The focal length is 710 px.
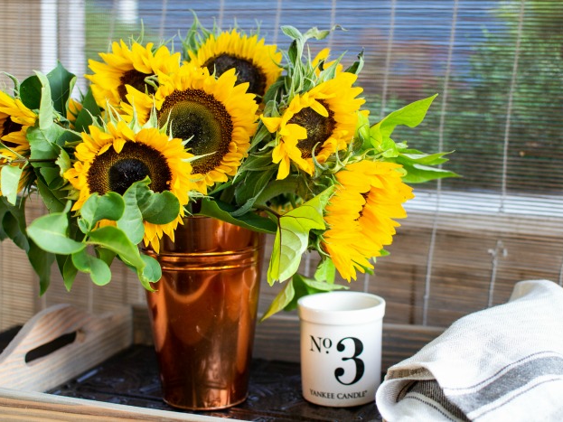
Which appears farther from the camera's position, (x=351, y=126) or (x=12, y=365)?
(x=12, y=365)

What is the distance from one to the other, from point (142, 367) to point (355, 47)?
519 millimetres

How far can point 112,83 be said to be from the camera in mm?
708

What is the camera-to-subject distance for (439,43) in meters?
0.95

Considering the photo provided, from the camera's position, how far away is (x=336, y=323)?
0.75m

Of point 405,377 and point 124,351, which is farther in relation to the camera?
point 124,351

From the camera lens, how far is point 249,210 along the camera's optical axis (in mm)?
724

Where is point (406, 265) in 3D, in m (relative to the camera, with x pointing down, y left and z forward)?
(0.08, -0.17, 0.99)

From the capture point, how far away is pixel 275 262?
26.0 inches

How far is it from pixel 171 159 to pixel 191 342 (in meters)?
0.23

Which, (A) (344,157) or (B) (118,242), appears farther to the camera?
(A) (344,157)

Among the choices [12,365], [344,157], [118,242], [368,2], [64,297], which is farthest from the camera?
[64,297]

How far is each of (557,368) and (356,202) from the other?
0.23m

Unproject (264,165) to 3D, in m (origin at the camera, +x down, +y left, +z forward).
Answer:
(-0.04, 0.02, 0.70)

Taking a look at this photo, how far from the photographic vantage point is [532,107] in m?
0.91

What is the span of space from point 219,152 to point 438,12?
0.44 metres

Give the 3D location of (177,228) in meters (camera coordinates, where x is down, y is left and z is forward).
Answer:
(0.02, 0.10, 0.71)

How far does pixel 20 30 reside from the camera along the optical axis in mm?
1140

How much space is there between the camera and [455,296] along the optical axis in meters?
0.97

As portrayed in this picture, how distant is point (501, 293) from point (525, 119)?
0.76ft

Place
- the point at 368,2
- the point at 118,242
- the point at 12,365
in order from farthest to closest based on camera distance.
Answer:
the point at 368,2, the point at 12,365, the point at 118,242

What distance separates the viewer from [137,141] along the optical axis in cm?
61

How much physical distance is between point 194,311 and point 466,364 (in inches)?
11.1
